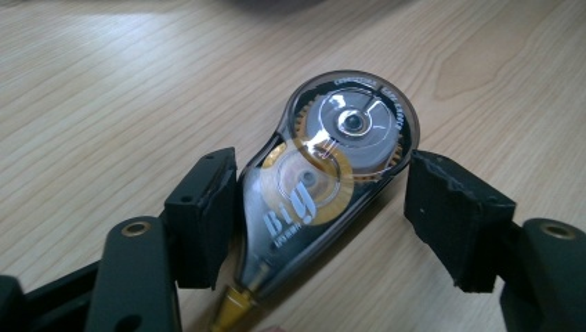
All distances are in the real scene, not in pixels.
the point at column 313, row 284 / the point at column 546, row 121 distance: 0.124 m.
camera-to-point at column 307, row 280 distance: 0.097 m.
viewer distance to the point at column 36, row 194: 0.106 m.
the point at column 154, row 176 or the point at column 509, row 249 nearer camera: The point at column 509, row 249.
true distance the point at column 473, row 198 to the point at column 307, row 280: 0.056 m.
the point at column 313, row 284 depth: 0.096 m.
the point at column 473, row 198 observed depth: 0.065 m.
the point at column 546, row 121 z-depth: 0.130 m.
